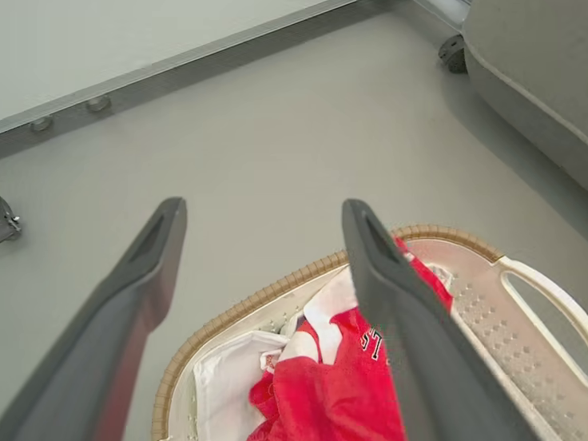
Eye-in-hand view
Query: Tell me if the point at (416, 379) is beyond 0.2 m from the camera. Format: JSON
Result: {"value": false}
Query: Which one is more distant from the lens: the point at (288, 206) or the point at (493, 284)? Format: JSON
Result: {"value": "point at (288, 206)"}
Query: Depth reading at the point at (435, 241) in metres? Format: JSON
Result: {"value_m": 0.338}
Query: Is the gap between the camera and the point at (485, 257) smaller than 0.7 m? Format: JSON
Result: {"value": true}
Query: How far into the scene is the point at (327, 212), counting from the camera in metres? Format: JSON
Result: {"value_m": 0.515}
